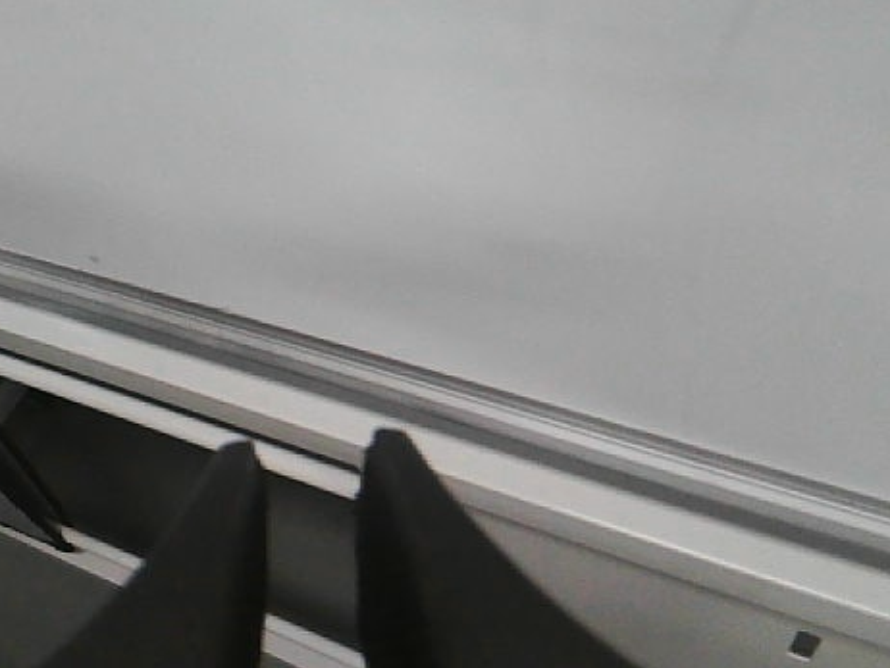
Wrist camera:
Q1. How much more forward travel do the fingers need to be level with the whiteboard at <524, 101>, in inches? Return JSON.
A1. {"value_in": 3.4}

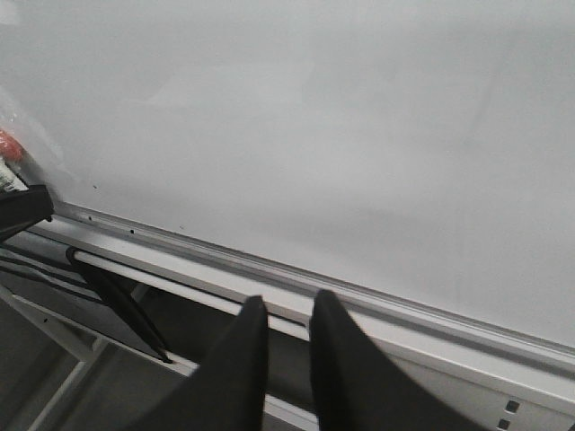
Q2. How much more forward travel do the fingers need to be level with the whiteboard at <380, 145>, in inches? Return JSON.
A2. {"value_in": 3.3}

